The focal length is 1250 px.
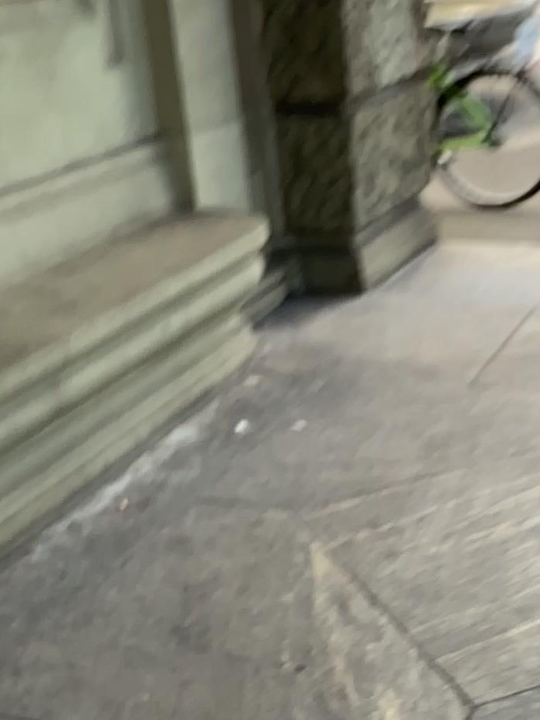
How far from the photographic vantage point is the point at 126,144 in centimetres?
418

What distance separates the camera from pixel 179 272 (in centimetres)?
368

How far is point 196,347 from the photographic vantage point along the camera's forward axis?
386 cm

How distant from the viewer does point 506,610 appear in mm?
2605

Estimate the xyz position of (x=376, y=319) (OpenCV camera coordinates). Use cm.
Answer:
(39, -15, 455)

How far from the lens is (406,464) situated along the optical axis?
132 inches

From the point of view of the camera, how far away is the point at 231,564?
2909 millimetres

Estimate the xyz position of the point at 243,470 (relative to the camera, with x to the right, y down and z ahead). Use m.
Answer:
(-0.07, 0.30, 3.40)

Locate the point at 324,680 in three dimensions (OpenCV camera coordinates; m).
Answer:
(0.11, 0.63, 2.43)

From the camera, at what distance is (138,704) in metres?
2.41

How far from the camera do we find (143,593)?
2817mm

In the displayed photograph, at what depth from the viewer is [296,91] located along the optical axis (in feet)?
15.9
